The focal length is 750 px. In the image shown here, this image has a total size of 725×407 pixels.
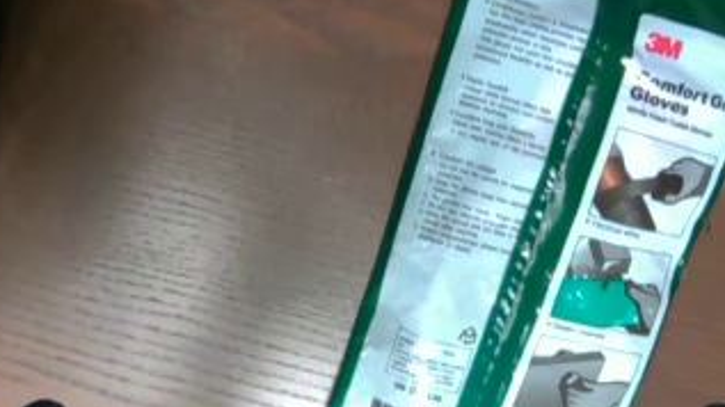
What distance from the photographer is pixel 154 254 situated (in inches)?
13.05

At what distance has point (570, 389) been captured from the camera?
0.338m

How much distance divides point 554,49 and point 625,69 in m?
0.031

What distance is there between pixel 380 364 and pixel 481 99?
12.6 cm

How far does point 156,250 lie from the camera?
1.086 ft

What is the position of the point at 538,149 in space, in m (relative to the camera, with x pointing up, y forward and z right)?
(0.023, 0.310, 0.074)

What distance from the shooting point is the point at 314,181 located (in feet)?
1.066

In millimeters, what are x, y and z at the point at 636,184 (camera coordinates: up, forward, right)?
(8, 314, 117)

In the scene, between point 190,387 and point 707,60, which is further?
point 190,387

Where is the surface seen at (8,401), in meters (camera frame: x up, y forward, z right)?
(-0.092, 0.350, -0.165)

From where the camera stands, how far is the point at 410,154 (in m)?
0.318

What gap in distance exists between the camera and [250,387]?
351 millimetres

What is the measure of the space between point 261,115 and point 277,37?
0.033m

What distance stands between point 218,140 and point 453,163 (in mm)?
101

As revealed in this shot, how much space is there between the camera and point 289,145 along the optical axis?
0.320 metres

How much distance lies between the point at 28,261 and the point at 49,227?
1.9 cm

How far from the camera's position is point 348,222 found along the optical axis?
33.0 cm

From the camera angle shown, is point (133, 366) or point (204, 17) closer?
point (204, 17)

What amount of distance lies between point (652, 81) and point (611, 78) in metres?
0.018

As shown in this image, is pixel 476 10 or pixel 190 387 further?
pixel 190 387

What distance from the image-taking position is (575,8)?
29.9cm
